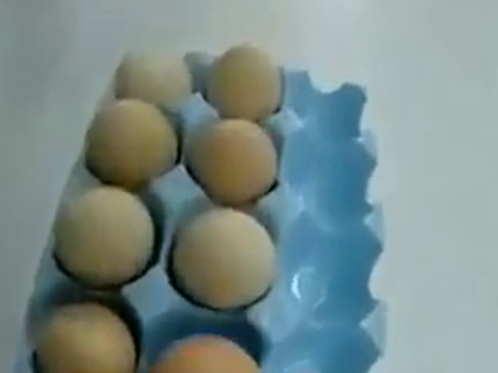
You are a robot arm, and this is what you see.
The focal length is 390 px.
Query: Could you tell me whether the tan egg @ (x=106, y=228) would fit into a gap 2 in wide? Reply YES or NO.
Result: YES
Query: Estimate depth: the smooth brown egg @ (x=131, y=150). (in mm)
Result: roughly 158 mm
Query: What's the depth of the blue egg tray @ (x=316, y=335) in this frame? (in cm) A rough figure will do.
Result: roughly 15 cm
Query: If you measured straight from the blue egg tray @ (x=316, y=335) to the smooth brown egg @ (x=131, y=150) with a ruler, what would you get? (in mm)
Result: roughly 109 mm
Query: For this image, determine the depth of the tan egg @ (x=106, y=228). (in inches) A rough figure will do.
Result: roughly 6 in
